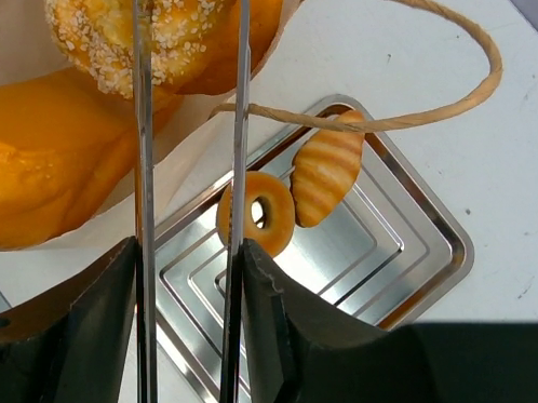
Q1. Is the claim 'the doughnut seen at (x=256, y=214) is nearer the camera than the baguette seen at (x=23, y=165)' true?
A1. no

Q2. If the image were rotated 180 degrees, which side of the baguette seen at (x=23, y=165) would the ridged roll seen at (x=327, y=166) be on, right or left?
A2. left

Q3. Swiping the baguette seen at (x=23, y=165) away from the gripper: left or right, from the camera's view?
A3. left

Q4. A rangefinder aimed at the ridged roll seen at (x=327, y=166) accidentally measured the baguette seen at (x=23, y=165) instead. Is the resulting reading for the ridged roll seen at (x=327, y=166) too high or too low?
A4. too low

